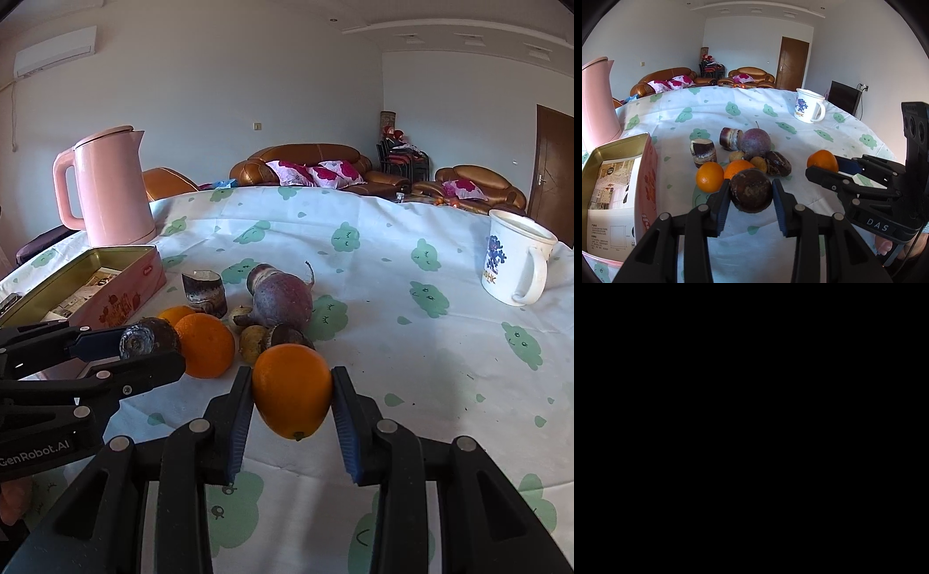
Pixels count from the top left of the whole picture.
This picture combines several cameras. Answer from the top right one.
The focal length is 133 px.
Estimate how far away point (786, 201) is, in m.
0.09
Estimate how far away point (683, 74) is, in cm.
257.1
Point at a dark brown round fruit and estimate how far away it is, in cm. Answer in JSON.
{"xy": [752, 192], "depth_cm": 9.9}
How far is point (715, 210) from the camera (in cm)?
7.5
